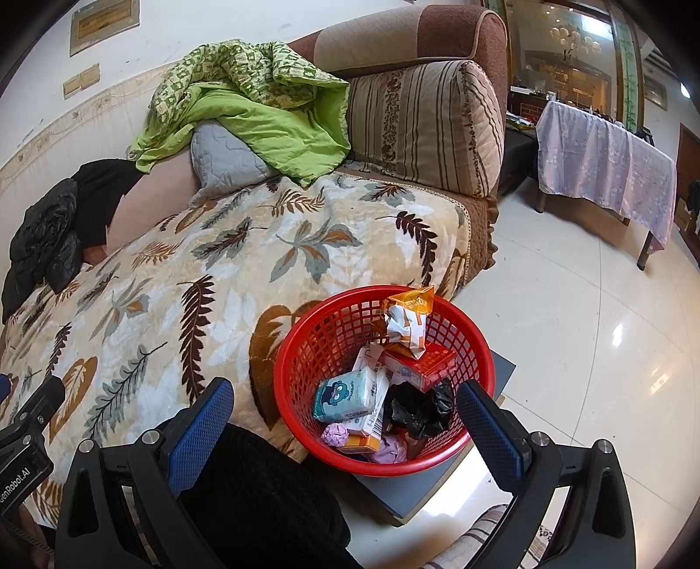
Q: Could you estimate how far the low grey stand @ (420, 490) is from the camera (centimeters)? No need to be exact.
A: 29 centimeters
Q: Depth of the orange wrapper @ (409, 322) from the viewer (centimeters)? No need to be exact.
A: 26 centimeters
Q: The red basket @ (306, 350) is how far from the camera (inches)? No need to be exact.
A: 12 inches
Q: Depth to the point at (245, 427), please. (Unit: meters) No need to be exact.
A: 0.27 meters
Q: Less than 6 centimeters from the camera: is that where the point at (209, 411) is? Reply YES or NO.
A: NO
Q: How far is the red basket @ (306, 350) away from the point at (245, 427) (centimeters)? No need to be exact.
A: 12 centimeters
